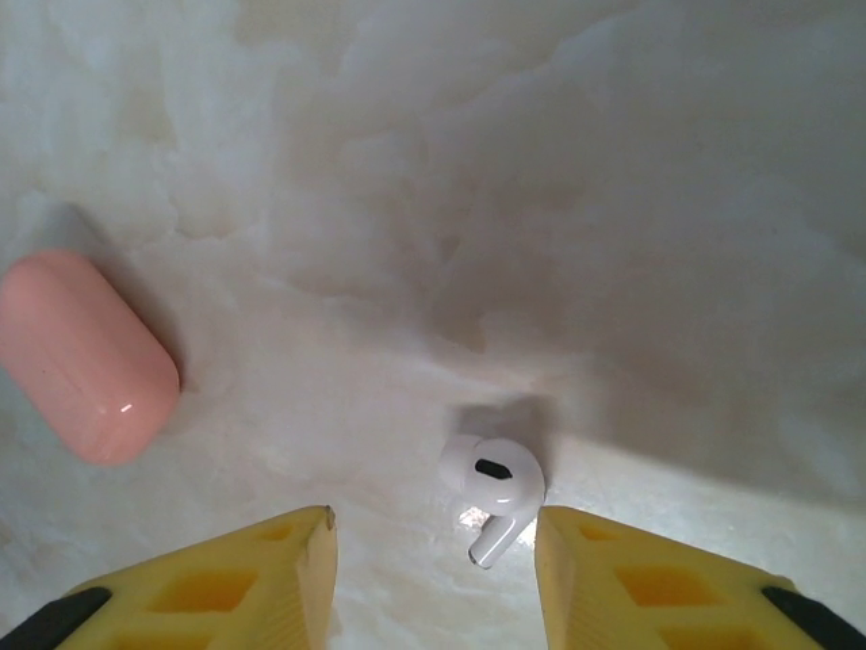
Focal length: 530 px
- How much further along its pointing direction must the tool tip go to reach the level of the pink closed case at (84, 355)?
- It's 2.1 inches.
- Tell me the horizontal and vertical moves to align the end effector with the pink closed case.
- Correction is 3.6 inches left and 0.3 inches up.
